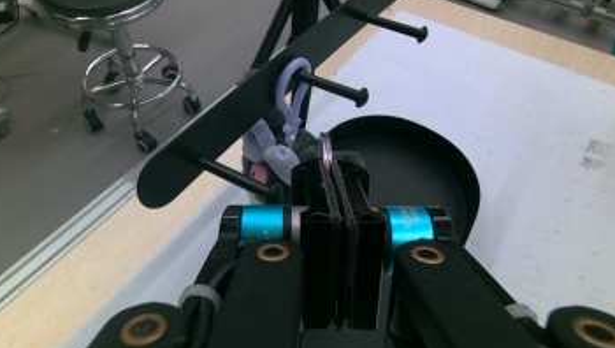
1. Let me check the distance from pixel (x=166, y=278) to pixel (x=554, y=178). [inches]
About 15.0 inches.
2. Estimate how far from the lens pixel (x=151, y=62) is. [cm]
128.0 centimetres or so.
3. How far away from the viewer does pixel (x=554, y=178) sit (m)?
Maybe 0.394 metres.
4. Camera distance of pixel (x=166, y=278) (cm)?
Its depth is about 30.1 centimetres.
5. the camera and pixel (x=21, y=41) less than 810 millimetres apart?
no
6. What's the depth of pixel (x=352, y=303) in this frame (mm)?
It's about 83 millimetres away.
